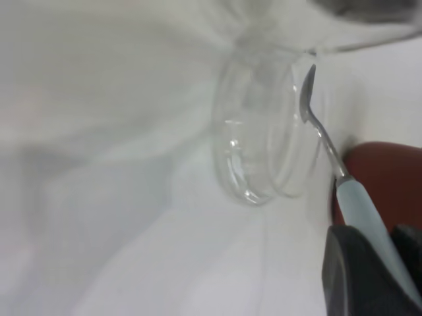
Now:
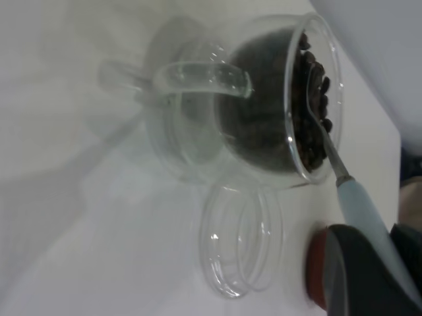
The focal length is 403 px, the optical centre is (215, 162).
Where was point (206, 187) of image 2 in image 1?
[228, 38]
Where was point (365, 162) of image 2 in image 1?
[406, 81]
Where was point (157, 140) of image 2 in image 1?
out of view
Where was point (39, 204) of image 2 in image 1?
out of view
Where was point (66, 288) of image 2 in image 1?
out of view
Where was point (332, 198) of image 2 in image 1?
[371, 111]
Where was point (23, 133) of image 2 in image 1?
out of view
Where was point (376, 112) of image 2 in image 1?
out of view
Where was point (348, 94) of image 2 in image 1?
out of view
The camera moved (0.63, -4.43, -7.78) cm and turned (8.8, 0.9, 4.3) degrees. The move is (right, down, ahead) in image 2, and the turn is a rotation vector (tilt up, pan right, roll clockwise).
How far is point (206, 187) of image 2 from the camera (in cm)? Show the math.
In image 1: (228, 38)
Lens distortion: small
With the camera's turn undone = (228, 38) rotated by (-8.8, -0.9, -4.3) degrees = (215, 103)
Shift in y = 103 - 187 = -84 px
Pixels from centre = 103 - 162 = -59 px
Depth = (focal length * move down - pixels from centre * move ahead) / shift = (403 * (-4.43) - (-59) * (-7.78)) / (-84) = (-1785.29 - 459.02) / (-84) = -2244.31 / (-84) = 26.7 cm
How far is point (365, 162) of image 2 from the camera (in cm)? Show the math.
In image 1: (406, 81)
Lens distortion: small
With the camera's turn undone = (406, 81) rotated by (-8.8, -0.9, -4.3) degrees = (390, 131)
Shift in y = 131 - 162 = -31 px
Pixels from centre = 131 - 162 = -31 px
Depth = (focal length * move down - pixels from centre * move ahead) / shift = (403 * (-4.43) - (-31) * (-7.78)) / (-31) = (-1785.29 - 241.18) / (-31) = -2026.47 / (-31) = 65.4 cm
